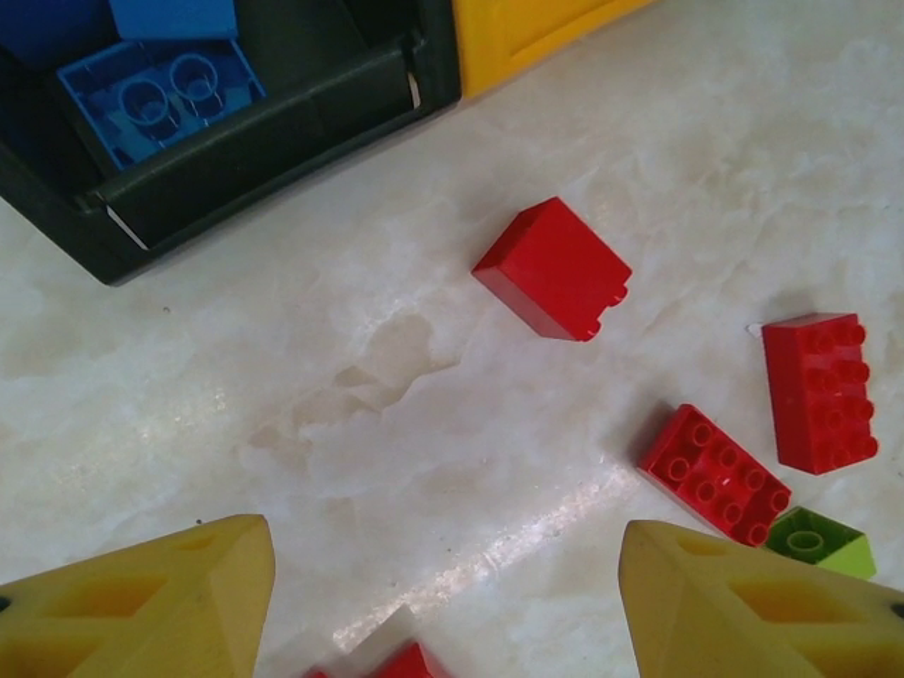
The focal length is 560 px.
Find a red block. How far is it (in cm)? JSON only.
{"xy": [551, 269], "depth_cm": 18.4}
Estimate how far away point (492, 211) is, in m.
0.210
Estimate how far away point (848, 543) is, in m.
0.221
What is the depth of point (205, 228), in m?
0.159
